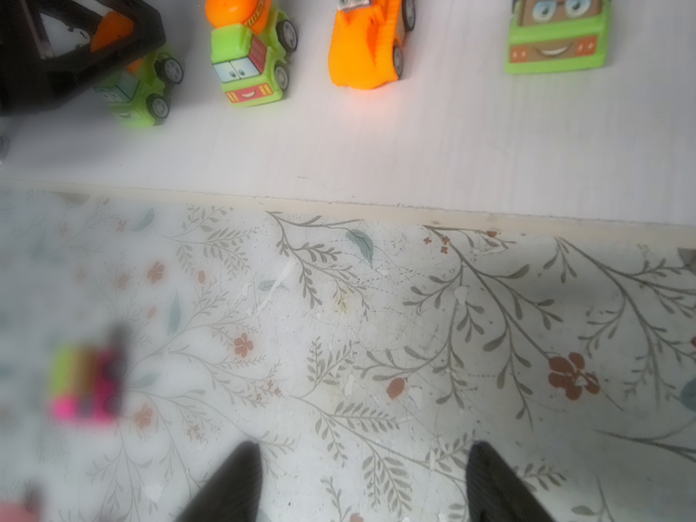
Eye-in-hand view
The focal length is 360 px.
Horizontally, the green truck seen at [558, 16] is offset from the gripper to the right.
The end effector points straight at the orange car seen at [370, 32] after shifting 4 millimetres right and 99 millimetres up.
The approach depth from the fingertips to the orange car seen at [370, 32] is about 95 millimetres.
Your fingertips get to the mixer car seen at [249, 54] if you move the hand 47 millimetres left, 92 millimetres up and 112 millimetres forward.
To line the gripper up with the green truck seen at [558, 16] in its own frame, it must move 100 millimetres up.
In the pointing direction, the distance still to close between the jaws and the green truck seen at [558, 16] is 63 millimetres.
